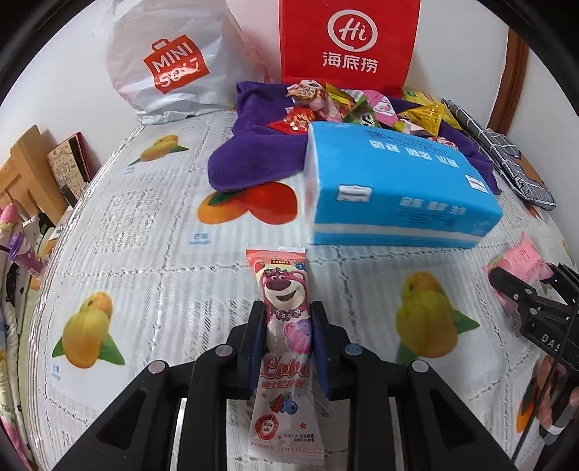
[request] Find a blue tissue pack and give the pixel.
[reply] <394, 188>
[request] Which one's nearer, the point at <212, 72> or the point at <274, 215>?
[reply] The point at <274, 215>.
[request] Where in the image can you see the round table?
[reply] Not in this picture.
